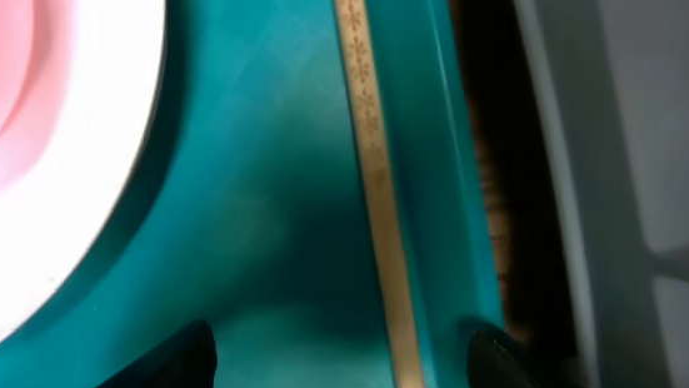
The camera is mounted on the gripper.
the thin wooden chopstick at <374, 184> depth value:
10.6 cm
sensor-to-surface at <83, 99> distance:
9.6 cm
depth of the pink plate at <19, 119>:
9.9 cm
